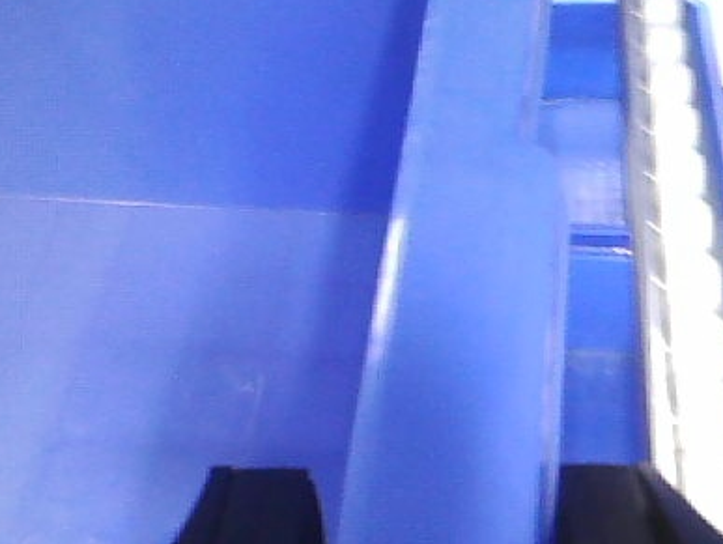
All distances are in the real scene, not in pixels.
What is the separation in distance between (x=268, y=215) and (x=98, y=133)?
0.202ft

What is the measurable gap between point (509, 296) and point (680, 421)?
293 mm

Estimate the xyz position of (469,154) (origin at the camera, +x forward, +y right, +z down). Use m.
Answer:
(0.126, 0.015, -0.016)

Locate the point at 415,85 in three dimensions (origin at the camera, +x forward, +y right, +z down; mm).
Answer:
(139, 8, -28)

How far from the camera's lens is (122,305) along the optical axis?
0.317 metres

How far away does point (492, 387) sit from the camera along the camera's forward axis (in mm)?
105

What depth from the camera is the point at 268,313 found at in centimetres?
30.8

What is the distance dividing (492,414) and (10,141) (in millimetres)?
260

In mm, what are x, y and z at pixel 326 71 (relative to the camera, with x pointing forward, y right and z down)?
(268, -10, -58)

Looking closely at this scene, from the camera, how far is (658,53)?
0.551 m

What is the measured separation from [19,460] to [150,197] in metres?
0.098

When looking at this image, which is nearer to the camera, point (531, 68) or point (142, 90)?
point (531, 68)

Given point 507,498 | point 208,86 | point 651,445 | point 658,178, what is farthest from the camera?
point 658,178

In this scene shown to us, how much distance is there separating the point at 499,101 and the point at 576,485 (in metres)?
0.057

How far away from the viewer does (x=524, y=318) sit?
0.111 meters

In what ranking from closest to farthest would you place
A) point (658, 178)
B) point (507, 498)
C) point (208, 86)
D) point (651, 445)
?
point (507, 498)
point (208, 86)
point (651, 445)
point (658, 178)

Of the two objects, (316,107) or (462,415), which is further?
(316,107)

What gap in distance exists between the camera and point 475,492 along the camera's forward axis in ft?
0.320

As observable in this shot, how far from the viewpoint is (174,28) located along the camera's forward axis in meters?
0.263

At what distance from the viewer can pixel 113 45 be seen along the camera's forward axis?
0.892 feet

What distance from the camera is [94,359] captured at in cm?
30.8

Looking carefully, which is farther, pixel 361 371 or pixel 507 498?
pixel 361 371

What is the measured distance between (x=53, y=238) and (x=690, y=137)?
0.339 metres
